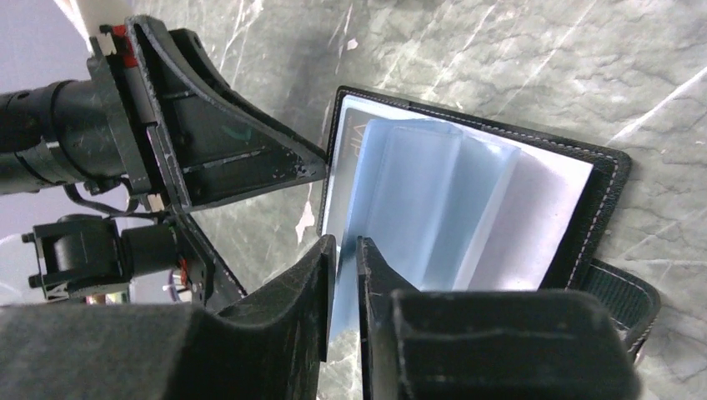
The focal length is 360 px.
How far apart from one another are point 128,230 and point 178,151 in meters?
0.319

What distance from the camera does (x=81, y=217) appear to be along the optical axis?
1.363 ft

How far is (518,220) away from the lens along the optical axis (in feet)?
0.518

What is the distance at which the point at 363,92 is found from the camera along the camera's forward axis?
210 millimetres

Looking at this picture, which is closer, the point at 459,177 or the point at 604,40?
the point at 604,40

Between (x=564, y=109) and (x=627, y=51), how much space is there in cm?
2.6

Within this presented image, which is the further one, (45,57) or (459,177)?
(45,57)

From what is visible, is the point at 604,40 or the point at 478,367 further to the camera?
the point at 604,40

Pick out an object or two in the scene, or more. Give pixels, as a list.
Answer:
- glossy pocket leaf (417, 192)

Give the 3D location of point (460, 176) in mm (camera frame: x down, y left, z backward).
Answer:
(-10, -44, -160)

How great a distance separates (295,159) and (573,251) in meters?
0.148

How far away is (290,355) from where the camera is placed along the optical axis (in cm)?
6.3

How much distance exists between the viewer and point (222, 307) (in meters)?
0.417

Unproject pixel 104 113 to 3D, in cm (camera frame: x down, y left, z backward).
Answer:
(-4.4, 13.4, -18.8)

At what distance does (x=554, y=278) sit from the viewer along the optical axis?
0.476 feet

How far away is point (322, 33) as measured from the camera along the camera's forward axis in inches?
9.36

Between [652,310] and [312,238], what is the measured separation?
203 mm

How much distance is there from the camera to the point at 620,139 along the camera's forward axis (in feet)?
0.421
